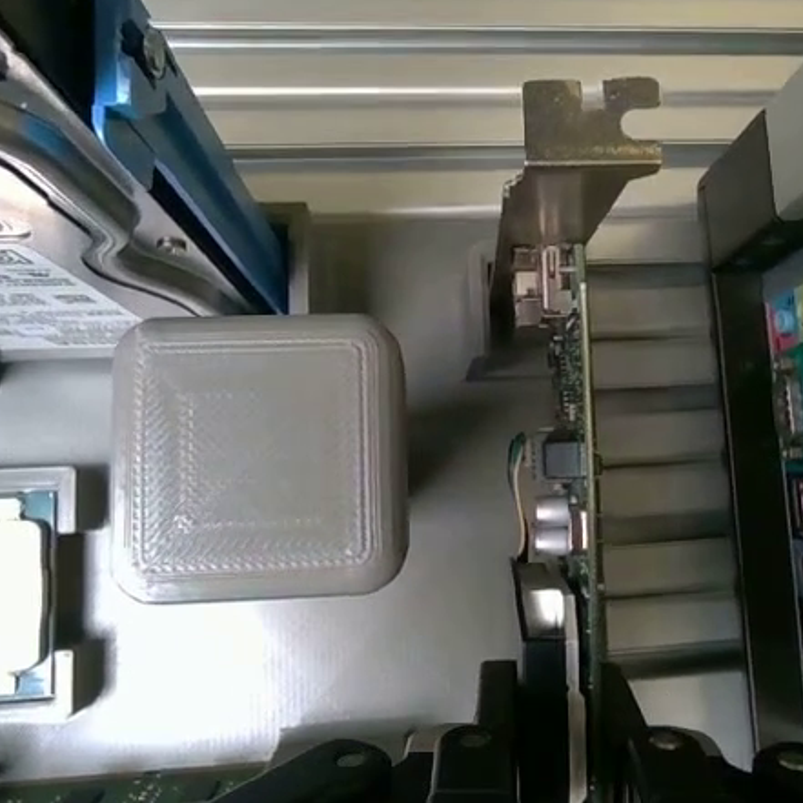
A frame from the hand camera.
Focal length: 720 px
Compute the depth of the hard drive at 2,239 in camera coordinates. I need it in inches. 4.3 in
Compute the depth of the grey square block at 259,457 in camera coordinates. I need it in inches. 2.8 in
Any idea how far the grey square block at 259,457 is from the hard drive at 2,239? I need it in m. 0.071 m
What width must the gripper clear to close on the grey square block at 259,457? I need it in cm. 2.9 cm
